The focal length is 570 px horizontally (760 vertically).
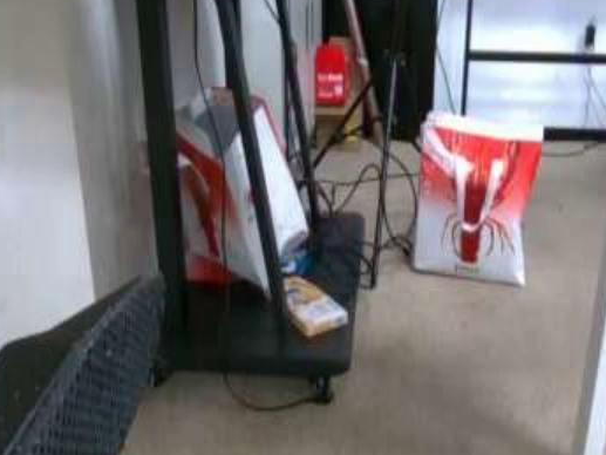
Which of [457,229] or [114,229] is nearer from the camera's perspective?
[114,229]

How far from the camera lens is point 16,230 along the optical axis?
94.7 centimetres

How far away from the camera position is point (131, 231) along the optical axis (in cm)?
109.1

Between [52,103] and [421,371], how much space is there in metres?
0.731

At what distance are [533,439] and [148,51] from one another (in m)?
0.805

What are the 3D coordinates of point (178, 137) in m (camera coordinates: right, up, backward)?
(-0.229, 0.124, -1.089)

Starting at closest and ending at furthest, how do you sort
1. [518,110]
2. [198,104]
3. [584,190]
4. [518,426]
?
[518,426] < [198,104] < [584,190] < [518,110]

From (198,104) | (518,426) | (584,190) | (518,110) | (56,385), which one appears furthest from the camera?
(518,110)

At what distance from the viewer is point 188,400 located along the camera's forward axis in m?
1.035

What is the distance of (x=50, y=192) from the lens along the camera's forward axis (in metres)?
0.924

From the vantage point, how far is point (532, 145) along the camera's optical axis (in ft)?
4.359

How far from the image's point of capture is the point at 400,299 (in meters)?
1.345

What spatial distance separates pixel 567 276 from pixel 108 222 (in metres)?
1.119

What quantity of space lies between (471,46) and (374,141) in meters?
0.577

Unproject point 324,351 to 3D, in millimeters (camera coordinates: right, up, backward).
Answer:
(39, -168, -1025)

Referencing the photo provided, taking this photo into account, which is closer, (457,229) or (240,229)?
(240,229)

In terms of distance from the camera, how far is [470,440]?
0.930 metres

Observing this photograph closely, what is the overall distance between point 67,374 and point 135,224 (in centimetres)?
106.4

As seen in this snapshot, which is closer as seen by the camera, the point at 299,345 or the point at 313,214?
the point at 299,345

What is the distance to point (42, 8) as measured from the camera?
855 millimetres

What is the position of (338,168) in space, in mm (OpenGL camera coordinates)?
(142, 172, -2245)

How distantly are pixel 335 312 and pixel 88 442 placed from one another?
39.86 inches

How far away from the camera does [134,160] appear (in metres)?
1.093
